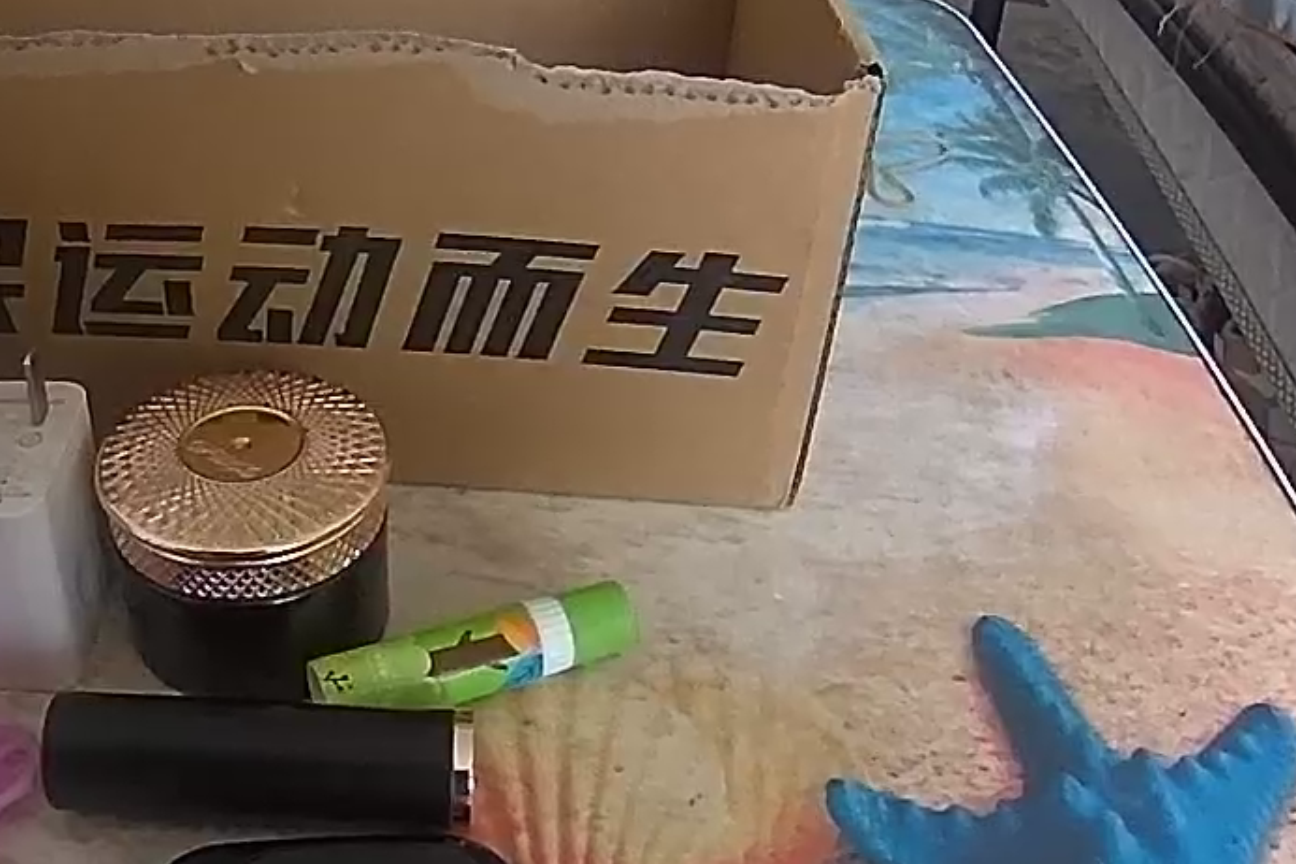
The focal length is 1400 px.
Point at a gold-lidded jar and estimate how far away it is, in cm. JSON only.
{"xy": [245, 485], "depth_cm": 25.7}
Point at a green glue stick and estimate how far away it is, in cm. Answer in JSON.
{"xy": [464, 662], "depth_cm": 27.0}
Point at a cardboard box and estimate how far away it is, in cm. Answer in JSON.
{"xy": [496, 129], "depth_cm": 26.0}
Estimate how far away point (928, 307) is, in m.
0.404
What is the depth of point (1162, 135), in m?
0.970
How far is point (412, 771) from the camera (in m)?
0.244
